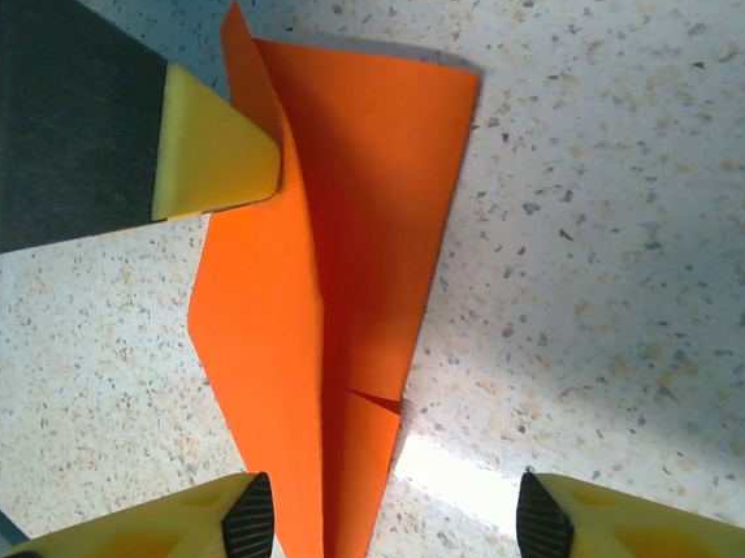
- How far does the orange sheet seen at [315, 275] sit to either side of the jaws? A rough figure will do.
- Left by 1 inch
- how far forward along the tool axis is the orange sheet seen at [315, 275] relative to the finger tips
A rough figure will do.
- 3 inches
